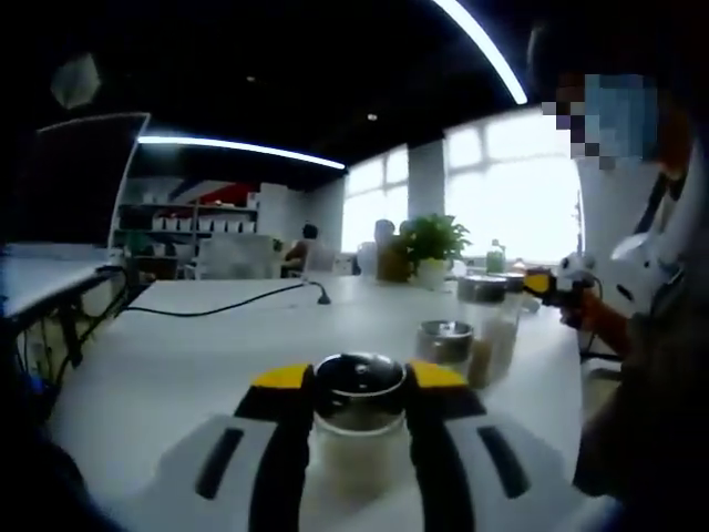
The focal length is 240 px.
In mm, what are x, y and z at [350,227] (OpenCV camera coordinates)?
(-194, -691, 4505)

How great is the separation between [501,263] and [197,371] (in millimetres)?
837

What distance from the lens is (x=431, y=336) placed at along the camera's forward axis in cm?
15.3

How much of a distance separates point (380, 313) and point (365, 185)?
3960 millimetres

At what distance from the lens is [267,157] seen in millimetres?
4378

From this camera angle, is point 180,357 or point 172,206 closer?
point 180,357

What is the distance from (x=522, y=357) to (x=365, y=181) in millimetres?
4280

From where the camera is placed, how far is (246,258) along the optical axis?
4.543 ft

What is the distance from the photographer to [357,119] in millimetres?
3053

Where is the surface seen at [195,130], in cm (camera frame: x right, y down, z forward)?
(-282.0, -226.8, 271.0)

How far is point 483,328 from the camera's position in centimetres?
20.2

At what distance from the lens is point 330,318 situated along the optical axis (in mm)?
489

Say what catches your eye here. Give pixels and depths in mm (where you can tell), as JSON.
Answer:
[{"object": "white table", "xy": [188, 355], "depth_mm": 228}, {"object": "taller jar", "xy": [487, 321], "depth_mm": 201}, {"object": "black cable", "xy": [223, 309]}, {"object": "seasoning bottle", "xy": [357, 417], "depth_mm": 84}, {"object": "potted plant", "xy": [432, 244], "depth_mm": 1061}, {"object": "short jar", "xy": [445, 341], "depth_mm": 147}]

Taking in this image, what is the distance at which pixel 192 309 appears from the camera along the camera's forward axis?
1.400ft

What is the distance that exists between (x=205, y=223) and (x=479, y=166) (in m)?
5.019

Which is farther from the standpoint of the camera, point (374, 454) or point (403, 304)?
point (403, 304)

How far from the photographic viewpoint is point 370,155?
403.4 centimetres

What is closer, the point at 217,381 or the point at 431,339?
the point at 431,339
